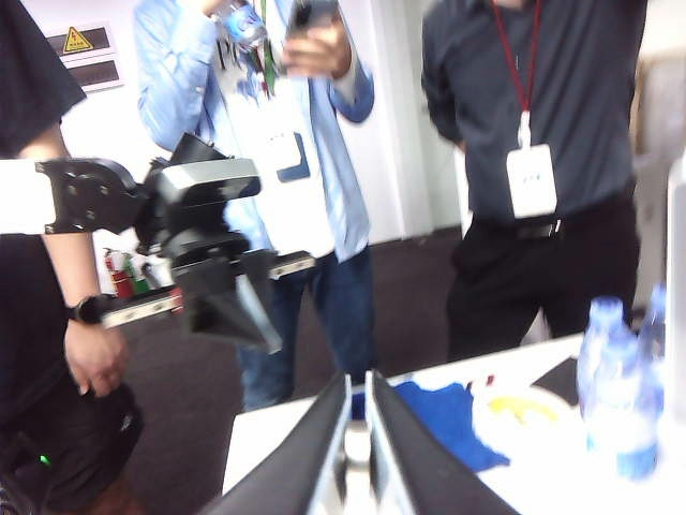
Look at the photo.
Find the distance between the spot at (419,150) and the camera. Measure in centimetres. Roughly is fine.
354 cm

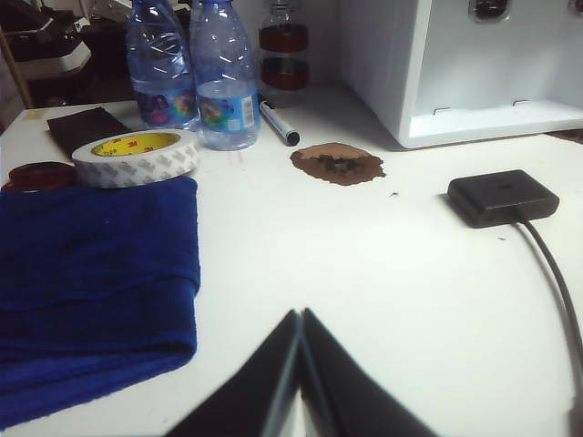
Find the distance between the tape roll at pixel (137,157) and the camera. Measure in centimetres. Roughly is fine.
36 cm

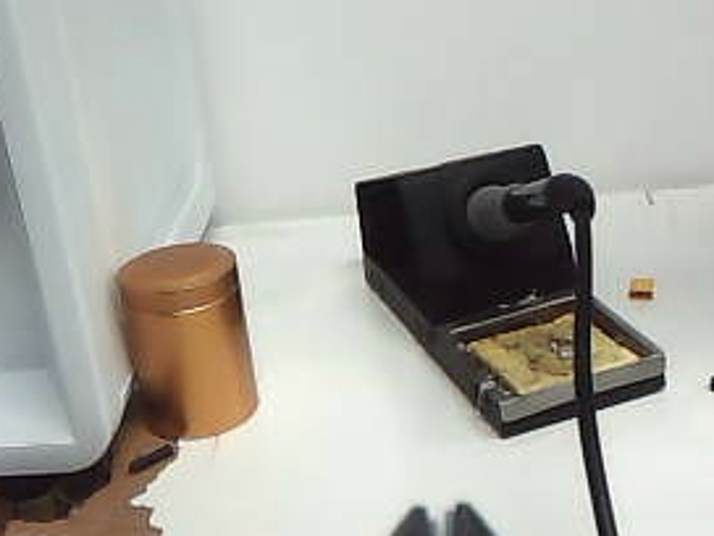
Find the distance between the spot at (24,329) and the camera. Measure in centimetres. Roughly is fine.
48 cm

